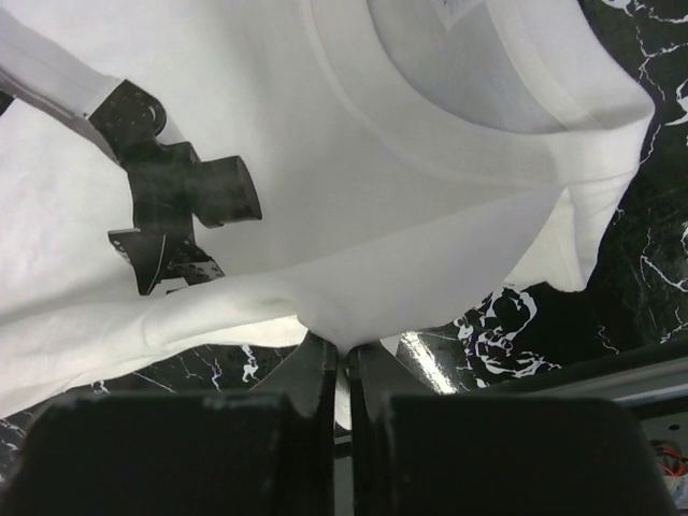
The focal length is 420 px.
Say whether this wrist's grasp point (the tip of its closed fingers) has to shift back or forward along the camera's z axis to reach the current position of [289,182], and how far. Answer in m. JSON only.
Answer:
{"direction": "forward", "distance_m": 0.067}

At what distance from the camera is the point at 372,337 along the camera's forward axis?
11.3 centimetres

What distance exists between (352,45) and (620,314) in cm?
20.5

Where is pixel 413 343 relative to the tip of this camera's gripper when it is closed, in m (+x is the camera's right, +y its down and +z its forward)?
(0.044, 0.033, 0.123)

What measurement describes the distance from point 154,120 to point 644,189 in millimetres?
237

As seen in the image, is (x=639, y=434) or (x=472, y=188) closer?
(x=639, y=434)

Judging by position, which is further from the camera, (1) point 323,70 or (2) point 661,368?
(2) point 661,368

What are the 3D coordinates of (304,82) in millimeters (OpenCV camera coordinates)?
(-19, -80, 187)

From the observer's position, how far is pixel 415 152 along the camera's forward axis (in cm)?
19.9

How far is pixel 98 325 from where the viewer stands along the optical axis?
275mm

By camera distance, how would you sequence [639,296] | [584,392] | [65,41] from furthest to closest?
1. [584,392]
2. [639,296]
3. [65,41]

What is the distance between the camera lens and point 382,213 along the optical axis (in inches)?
8.65

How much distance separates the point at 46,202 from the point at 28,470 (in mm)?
264

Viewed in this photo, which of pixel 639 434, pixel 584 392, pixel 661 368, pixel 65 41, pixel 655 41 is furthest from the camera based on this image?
pixel 584 392

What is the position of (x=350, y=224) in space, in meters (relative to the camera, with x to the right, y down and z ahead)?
(0.001, -0.021, 0.226)

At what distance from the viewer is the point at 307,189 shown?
0.714 feet

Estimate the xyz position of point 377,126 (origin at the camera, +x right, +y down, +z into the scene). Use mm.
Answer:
(14, -63, 194)

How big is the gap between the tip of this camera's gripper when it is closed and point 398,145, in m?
0.093

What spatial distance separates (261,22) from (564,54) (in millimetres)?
125

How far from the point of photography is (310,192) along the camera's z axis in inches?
8.60

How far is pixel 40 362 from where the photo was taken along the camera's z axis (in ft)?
0.965

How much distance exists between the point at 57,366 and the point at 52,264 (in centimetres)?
7.6

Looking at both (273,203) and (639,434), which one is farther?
(273,203)

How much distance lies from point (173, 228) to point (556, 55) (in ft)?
0.684

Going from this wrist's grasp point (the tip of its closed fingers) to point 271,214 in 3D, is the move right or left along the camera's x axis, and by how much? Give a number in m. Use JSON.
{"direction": "left", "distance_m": 0.040}

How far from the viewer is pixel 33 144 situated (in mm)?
221

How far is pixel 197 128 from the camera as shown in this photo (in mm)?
205
